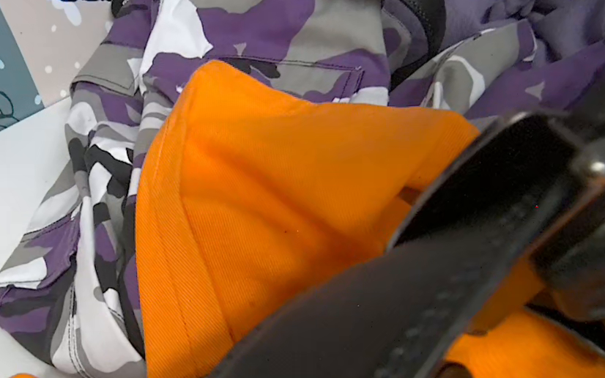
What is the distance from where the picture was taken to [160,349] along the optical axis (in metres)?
0.227

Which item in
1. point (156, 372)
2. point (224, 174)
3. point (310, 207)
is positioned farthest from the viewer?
point (224, 174)

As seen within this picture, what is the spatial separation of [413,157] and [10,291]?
26.2 centimetres

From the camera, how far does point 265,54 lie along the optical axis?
1.405ft

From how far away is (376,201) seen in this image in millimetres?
258

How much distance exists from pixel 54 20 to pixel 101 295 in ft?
1.365

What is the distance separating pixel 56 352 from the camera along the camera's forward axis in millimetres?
259

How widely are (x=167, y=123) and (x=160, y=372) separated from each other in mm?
147

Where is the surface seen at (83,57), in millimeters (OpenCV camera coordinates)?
(-263, -152, 576)

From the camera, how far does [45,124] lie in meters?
0.497

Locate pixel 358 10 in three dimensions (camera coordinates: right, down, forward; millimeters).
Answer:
(33, -119, 413)

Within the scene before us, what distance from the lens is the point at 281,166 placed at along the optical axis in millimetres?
276

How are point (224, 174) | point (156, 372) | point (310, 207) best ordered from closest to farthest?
point (156, 372) < point (310, 207) < point (224, 174)

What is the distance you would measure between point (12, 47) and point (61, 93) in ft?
0.247

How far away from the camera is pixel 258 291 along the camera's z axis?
251 mm

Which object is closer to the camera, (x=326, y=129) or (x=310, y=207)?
(x=310, y=207)

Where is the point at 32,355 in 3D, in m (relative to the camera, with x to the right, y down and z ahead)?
(-0.166, 0.096, 0.268)

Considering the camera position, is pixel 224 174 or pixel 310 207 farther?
pixel 224 174

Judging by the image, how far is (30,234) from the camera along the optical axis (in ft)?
1.161

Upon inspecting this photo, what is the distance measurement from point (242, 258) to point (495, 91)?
0.203 meters

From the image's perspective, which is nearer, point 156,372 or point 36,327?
point 156,372

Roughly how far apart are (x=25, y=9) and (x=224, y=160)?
1.240 feet

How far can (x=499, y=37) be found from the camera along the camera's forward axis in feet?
1.299
